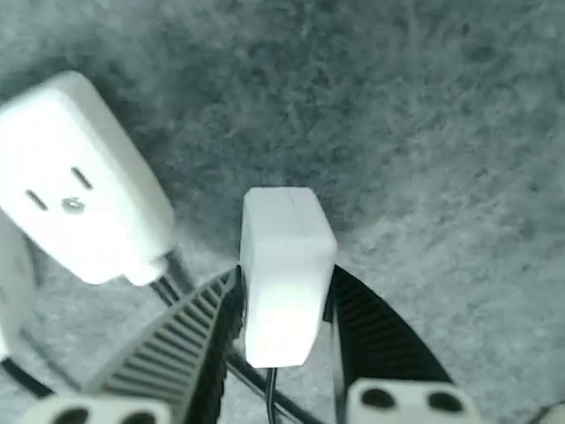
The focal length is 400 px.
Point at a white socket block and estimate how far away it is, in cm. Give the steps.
Pixel: (80, 195)
Opposite edges: (23, 231), (138, 152)
Size in the image = sqrt((138 - 23)^2 + (231 - 152)^2) = 140 px
Actual size ≈ 3.3 cm
Depth = focal length * actual size / size in the image = 400 * 3.3 / 140 = 9.4 cm
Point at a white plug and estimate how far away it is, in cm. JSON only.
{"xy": [284, 239], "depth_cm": 9.6}
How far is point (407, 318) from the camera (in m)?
0.154
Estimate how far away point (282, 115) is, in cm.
11.3
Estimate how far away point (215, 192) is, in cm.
12.0
